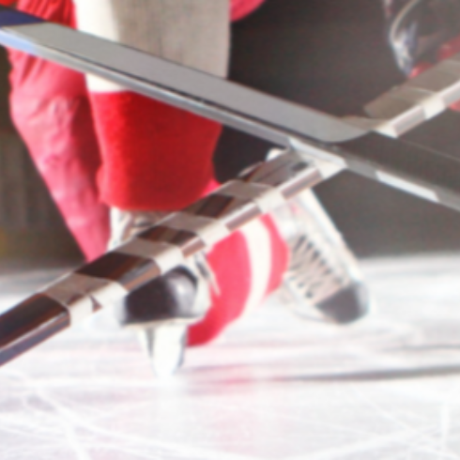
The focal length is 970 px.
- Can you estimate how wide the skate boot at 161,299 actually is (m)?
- about 0.12m
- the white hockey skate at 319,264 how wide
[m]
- about 0.11m
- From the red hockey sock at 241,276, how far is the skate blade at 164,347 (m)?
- about 0.19m
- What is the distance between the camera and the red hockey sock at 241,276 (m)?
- about 1.33m
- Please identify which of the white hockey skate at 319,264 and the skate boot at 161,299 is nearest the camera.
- the skate boot
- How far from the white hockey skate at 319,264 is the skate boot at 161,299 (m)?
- about 0.51m
